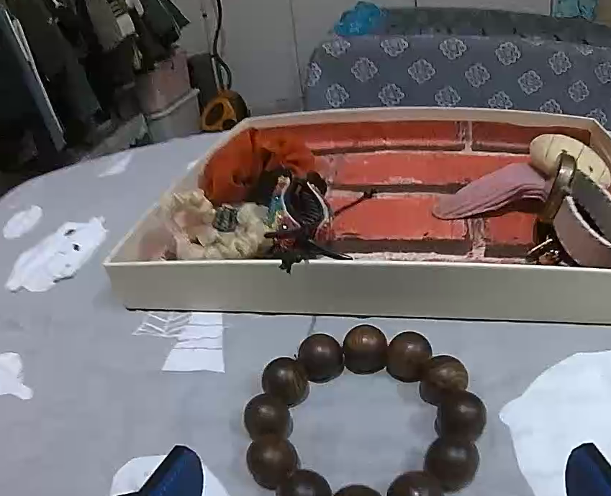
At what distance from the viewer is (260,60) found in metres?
3.351

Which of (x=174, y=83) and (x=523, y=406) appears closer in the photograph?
(x=523, y=406)

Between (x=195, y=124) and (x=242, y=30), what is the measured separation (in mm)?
873

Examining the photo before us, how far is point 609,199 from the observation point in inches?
8.41

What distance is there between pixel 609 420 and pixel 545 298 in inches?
2.53

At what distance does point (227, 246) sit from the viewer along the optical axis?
0.245 m

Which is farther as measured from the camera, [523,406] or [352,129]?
[352,129]

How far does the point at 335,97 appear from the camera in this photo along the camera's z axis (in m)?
1.420

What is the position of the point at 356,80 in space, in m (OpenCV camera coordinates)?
(0.148, -0.552, 1.380)

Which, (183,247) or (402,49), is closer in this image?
(183,247)

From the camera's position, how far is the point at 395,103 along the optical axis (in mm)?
1399

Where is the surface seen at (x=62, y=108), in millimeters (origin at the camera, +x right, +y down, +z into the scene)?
(-1056, -633, 1647)

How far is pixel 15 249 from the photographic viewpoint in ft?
1.252

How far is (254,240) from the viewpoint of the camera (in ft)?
0.818

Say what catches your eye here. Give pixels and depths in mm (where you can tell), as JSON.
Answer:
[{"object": "bead bracelet", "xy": [364, 436]}, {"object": "tray", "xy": [409, 296], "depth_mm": 202}]

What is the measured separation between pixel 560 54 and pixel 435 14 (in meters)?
1.854

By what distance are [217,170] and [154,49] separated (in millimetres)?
2385

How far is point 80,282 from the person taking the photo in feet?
0.988
